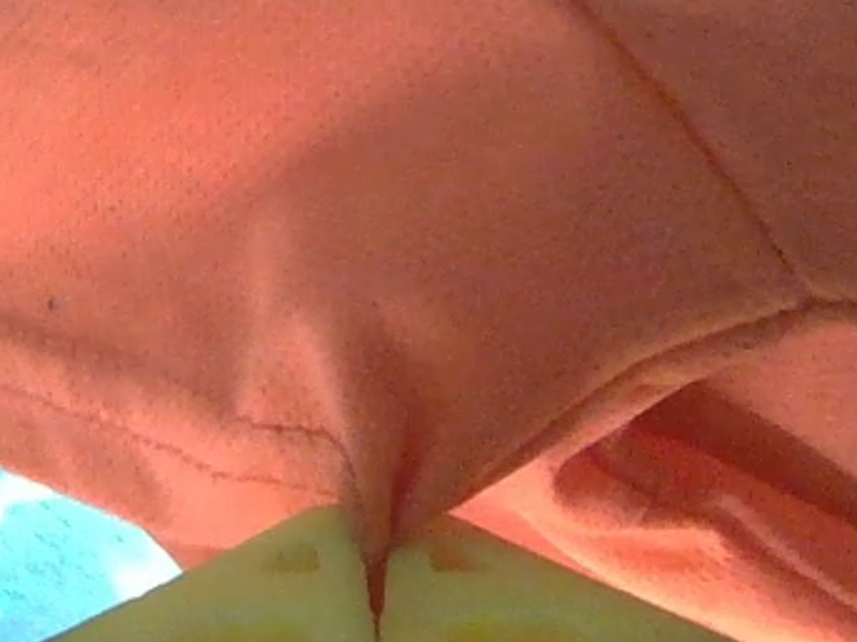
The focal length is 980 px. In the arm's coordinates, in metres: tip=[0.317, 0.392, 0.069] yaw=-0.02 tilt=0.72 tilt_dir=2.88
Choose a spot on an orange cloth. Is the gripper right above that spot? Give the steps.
Orange cloth: at (530, 63)
Going straight down, the gripper lands at: (471, 493)
Gap right in the image ≈ -0.007 m, after correcting for the viewing angle (in raw pixels, the point is right of the landing spot)
Gap up in the image ≈ 0.042 m
Image right, in the arm's axes = (cos(yaw), sin(yaw)) = (cos(-0.02), sin(-0.02)) = (1.000, -0.020)
Image up, in the arm's axes = (-sin(yaw), cos(yaw)) = (0.020, 1.000)
Move = gap right · image right + gap up · image up = -0.007 · (1.000, -0.020) + 0.042 · (0.020, 1.000) = (-0.006, 0.042) m
New position = tip + move = (0.317, 0.392) + (-0.006, 0.042) = (0.311, 0.434) m
Distance to move = √((-0.006)² + 0.042²) = 0.042 m
Lined up (within 0.02 m)? 0.042 ≥ 0.02, so no
